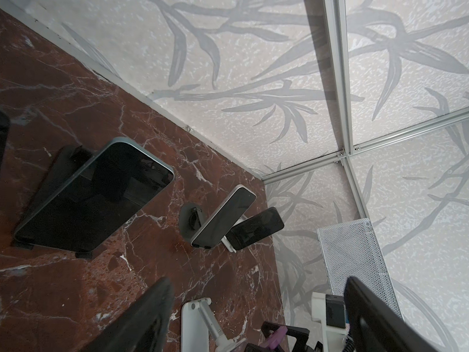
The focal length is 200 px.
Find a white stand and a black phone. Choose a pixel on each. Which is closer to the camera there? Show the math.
White stand: pixel (200, 323), depth ≈ 37.1 cm
Black phone: pixel (264, 224), depth ≈ 50.4 cm
Depths: 37.1 < 50.4
Answer: white stand
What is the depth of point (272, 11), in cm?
33.5
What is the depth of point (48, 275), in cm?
21.8
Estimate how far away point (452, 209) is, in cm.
64.4
